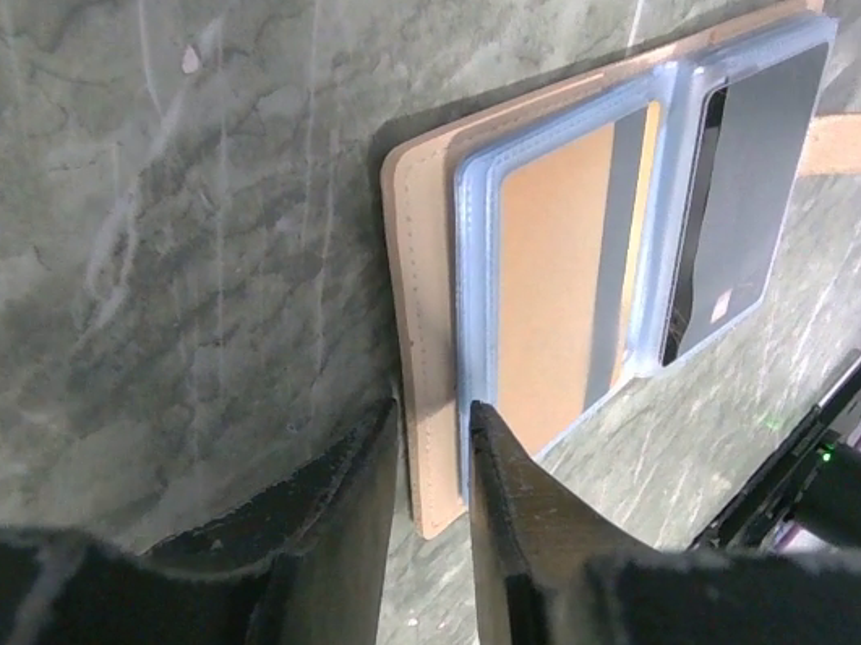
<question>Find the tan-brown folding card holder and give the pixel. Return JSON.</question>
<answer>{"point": [420, 297]}</answer>
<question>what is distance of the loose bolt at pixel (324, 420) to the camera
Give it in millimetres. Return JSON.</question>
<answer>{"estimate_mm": null}</answer>
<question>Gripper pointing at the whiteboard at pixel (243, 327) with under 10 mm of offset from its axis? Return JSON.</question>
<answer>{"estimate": null}</answer>
